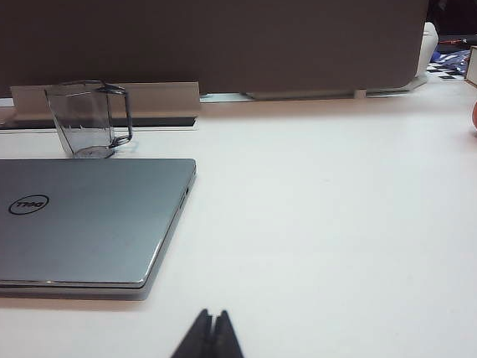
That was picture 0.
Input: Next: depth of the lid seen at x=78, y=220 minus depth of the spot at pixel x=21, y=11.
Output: Something like -31.7 cm.
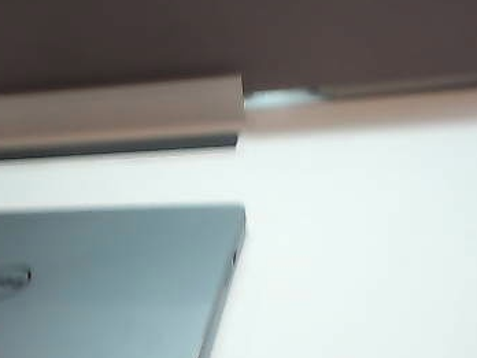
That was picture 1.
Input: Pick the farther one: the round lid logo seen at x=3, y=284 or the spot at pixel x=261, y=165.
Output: The farther one is the spot at pixel x=261, y=165.
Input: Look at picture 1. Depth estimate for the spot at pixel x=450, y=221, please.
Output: I'd estimate 49.1 cm.
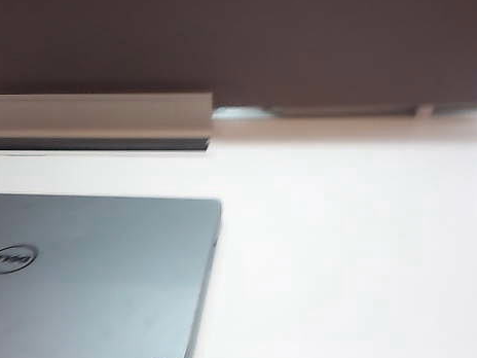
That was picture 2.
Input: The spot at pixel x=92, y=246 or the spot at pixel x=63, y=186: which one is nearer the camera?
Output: The spot at pixel x=92, y=246 is closer to the camera.
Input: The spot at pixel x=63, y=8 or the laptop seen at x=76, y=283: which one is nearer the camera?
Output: The laptop seen at x=76, y=283 is in front.
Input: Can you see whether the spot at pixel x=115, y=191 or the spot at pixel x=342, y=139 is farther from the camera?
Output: The spot at pixel x=342, y=139 is the more distant one.
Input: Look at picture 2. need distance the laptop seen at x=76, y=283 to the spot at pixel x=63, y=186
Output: That's roughly 22.5 cm.
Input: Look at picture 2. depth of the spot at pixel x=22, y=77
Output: The depth is 72.5 cm.
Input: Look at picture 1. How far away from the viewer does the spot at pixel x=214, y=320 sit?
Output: Maybe 39.3 cm.
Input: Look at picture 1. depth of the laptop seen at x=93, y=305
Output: Maybe 40.8 cm.
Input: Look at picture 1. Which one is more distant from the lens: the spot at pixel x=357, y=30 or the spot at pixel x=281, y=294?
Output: The spot at pixel x=357, y=30, it's more distant.
